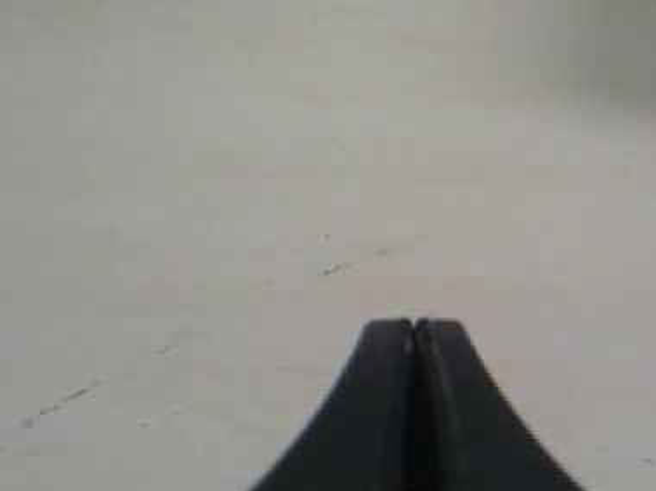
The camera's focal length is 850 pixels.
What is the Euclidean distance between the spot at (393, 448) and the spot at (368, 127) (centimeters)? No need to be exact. about 38 cm
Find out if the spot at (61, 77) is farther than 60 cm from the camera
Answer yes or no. no
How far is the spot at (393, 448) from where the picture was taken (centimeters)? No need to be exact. about 9 cm
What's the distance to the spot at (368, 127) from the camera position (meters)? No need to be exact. about 0.46 m
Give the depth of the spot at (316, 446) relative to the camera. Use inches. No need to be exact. about 3 in
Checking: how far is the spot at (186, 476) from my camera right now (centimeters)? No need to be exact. about 30 cm
